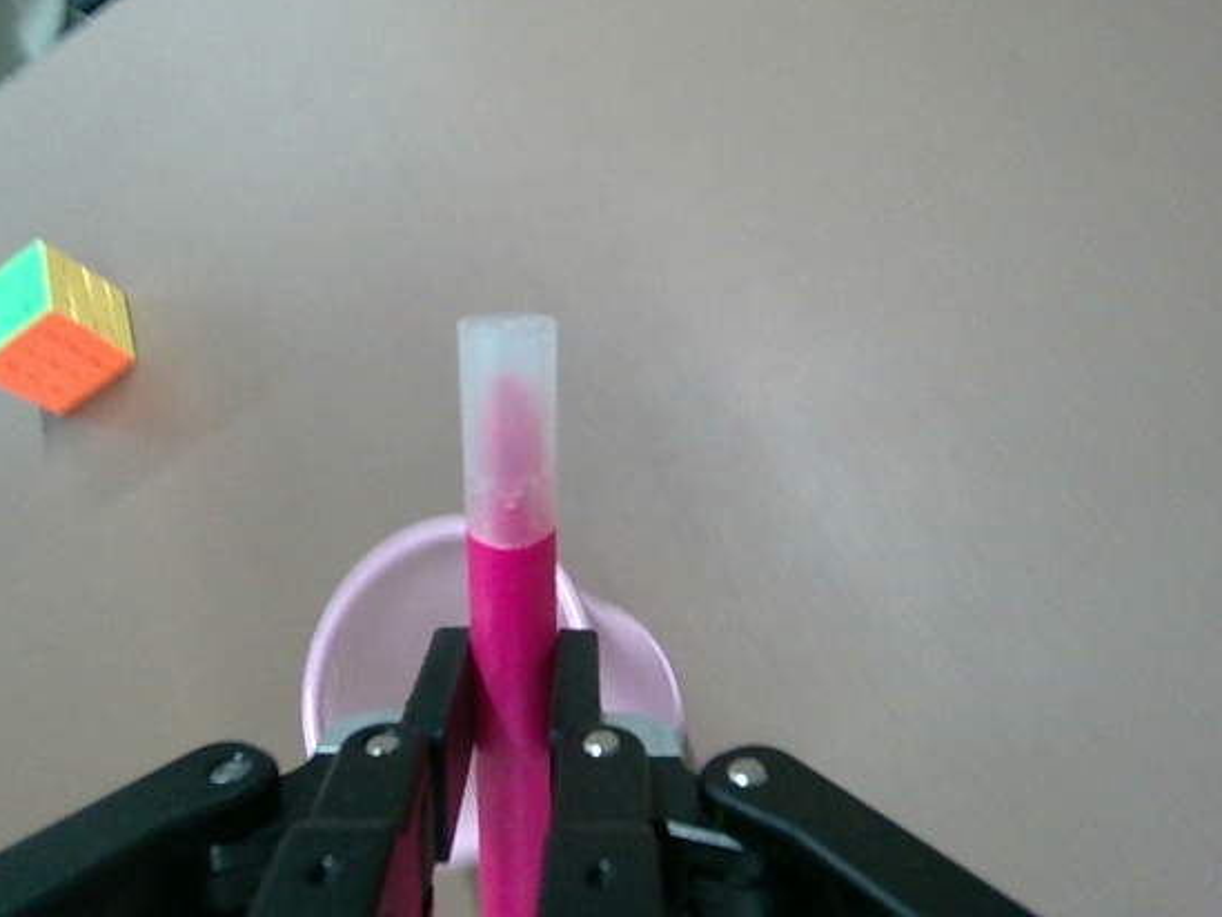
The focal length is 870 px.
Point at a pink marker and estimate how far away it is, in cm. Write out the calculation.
Pixel: (506, 350)
Edge pixels: (470, 615), (555, 615)
Size in the image = 555 − 470 = 85 px
True size ≈ 1.4 cm
Distance = focal length × true size ÷ size in the image = 870 × 1.4 ÷ 85 = 14.3 cm
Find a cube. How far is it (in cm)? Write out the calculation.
Pixel: (45, 321)
Edge pixels: (11, 390), (86, 269)
Size in the image = √((86 − 11)² + (390 − 269)²) = 142 px
True size ≈ 8.0 cm
Distance = focal length × true size ÷ size in the image = 870 × 8.0 ÷ 142 = 49.0 cm
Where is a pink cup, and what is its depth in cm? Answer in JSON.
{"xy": [408, 588], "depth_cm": 27.3}
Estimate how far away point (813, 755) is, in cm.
28.0
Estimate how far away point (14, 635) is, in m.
0.445
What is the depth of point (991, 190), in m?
0.337
